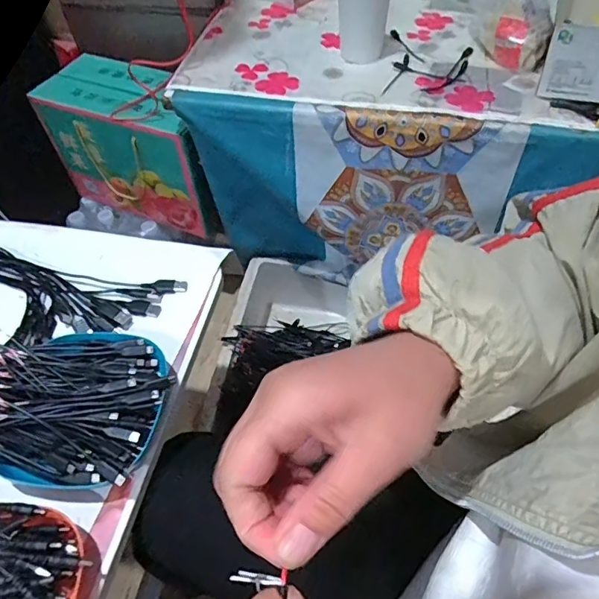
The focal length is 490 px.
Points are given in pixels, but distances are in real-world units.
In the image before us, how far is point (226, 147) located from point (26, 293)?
1.262 feet

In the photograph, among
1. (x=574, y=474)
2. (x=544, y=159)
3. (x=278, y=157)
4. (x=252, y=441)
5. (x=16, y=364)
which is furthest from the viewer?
(x=278, y=157)

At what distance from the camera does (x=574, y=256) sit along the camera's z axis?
29.9cm

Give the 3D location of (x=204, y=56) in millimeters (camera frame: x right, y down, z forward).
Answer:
(-152, -389, 782)

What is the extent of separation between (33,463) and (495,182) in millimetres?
686

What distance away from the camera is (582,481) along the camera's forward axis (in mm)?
232

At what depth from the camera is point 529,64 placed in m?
0.709

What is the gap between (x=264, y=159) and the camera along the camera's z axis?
2.532 feet

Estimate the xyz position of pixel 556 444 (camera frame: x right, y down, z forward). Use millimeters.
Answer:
(135, 76, 258)

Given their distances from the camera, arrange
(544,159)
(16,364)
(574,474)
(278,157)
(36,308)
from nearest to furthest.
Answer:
(574,474)
(16,364)
(36,308)
(544,159)
(278,157)

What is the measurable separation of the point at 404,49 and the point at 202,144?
350 millimetres

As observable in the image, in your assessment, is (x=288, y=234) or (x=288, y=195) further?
(x=288, y=234)

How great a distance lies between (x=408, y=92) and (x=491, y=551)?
0.607 metres

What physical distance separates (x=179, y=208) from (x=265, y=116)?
0.304m

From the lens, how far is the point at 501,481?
0.286 metres

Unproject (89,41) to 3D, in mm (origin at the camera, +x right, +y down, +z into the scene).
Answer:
(-396, -488, 926)

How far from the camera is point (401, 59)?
0.752m

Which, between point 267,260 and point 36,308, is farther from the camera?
point 267,260

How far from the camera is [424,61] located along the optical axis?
2.448 ft

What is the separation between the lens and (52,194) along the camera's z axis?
3.507 ft

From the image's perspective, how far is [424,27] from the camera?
0.821 m

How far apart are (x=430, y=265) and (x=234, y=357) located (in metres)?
0.633

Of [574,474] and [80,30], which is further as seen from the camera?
[80,30]
